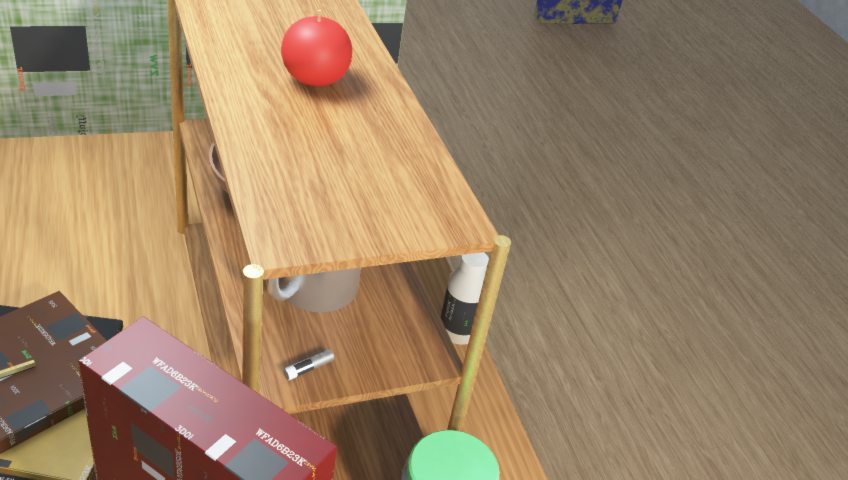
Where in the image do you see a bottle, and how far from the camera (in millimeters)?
(463, 296), 983 millimeters

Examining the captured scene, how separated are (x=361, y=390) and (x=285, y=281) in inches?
5.00

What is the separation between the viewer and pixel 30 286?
100.7 centimetres

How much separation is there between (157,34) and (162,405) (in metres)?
0.738

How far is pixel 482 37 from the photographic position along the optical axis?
3.092 meters

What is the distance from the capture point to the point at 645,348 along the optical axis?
2.021 meters

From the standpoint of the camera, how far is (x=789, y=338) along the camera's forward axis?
2.114 m

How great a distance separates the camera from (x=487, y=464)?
2.480 feet

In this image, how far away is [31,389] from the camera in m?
0.853

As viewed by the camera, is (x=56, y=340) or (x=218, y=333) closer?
(x=56, y=340)

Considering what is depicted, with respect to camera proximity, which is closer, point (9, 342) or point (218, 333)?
point (9, 342)

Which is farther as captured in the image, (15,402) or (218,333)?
(218,333)

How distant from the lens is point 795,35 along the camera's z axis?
3.472 metres

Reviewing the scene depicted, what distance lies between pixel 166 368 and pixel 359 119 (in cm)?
29.3

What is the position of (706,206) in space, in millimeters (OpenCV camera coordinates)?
(784, -93, 2489)

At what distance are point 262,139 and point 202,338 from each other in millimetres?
329

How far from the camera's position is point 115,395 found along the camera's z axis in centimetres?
57.6

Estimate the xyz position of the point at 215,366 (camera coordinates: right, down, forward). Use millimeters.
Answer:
(-138, 84, 596)
